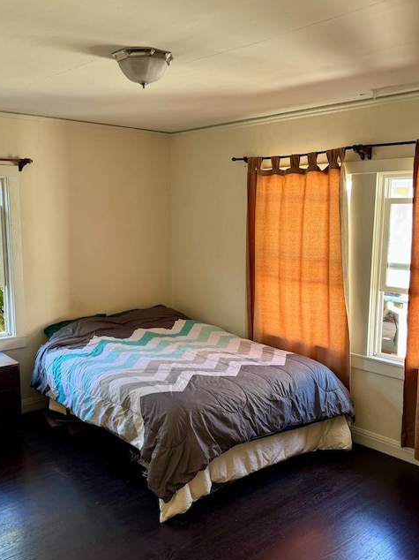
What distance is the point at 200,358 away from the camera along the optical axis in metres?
3.80

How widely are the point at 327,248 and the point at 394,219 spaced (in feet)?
1.64

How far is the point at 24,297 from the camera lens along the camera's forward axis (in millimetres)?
4246

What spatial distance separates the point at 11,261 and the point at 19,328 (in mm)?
562

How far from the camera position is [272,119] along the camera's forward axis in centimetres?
424

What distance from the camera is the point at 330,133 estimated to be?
3877 millimetres

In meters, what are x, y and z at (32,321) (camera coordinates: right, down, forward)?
(-1.53, 0.36, 4.31)

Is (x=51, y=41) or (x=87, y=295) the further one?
(x=87, y=295)

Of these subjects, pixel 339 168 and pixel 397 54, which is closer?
pixel 397 54

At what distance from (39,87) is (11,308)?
1.86m

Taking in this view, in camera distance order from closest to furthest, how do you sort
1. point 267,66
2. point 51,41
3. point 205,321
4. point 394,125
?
1. point 51,41
2. point 267,66
3. point 394,125
4. point 205,321

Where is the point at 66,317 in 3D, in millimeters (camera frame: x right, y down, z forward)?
(-1296, 340, 4560)

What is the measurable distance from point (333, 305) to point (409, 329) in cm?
59

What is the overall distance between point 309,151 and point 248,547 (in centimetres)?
282

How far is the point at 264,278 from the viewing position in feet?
14.2

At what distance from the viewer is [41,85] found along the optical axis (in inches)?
123

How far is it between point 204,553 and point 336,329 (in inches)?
74.9

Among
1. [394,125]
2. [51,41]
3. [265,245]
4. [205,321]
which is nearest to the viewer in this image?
[51,41]

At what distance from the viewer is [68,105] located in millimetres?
3761

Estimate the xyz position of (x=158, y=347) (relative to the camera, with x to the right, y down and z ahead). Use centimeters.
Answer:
(-41, 54, 407)

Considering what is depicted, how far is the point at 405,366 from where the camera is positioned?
3444 millimetres

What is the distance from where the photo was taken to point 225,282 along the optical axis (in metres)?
4.82

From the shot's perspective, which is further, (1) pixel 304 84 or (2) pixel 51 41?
(1) pixel 304 84
